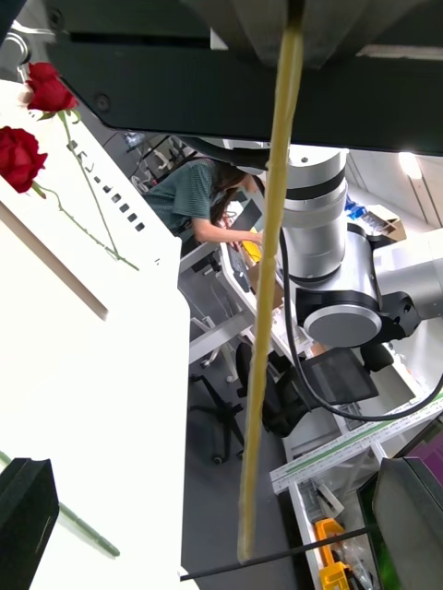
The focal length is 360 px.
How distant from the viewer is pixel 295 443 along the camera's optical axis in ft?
11.151

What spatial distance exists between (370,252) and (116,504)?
0.396 meters

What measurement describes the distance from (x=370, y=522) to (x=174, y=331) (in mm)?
1155

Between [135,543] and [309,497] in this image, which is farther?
[309,497]

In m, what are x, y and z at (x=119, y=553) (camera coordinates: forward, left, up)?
(0.358, 0.100, -0.259)

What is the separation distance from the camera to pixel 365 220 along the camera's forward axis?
4.535m

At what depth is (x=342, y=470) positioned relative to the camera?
275.7cm

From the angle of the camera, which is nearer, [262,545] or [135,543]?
[135,543]

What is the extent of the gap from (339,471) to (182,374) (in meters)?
2.573

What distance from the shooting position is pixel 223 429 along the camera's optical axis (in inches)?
98.08

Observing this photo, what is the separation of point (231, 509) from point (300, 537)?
3.130 ft

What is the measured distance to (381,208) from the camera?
4.508 meters

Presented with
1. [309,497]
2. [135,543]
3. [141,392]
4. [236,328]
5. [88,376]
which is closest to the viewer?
[135,543]

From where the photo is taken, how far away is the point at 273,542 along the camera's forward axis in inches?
89.31

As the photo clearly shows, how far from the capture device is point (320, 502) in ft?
8.458

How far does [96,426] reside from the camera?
0.434 metres

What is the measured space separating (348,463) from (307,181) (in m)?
2.981

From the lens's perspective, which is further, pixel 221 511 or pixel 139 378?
pixel 221 511

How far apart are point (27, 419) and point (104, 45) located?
0.359 meters

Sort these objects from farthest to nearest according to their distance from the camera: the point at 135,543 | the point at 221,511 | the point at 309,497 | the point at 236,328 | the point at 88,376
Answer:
the point at 309,497
the point at 221,511
the point at 236,328
the point at 88,376
the point at 135,543

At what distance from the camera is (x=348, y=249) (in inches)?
15.38

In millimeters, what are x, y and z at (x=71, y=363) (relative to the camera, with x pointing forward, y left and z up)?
(459, 188, -87)

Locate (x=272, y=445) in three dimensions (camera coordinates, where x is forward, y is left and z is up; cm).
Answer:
(321.9, -47.5, -134.5)
